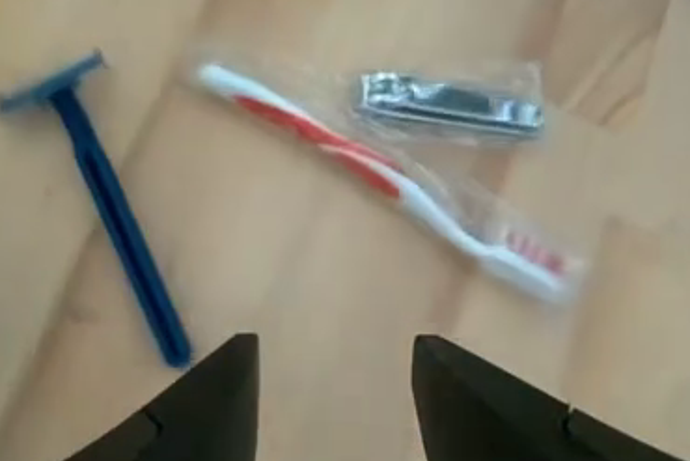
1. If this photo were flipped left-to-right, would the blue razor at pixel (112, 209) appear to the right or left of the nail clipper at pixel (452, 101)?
Right
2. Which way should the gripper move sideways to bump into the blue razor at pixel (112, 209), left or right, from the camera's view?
Left
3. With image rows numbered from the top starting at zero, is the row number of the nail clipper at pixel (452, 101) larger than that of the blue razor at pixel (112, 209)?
No
